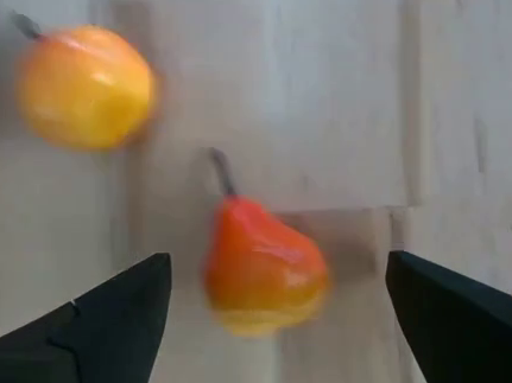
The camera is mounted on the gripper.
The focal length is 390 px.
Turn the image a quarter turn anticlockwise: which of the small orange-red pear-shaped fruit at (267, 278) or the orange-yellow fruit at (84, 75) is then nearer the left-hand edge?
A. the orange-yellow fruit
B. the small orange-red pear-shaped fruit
A. the orange-yellow fruit
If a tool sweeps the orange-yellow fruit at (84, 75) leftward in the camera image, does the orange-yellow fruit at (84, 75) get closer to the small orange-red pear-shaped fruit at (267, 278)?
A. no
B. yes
A. no
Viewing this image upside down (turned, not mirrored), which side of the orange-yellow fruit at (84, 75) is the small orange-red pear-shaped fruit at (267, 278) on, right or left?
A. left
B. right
A. left
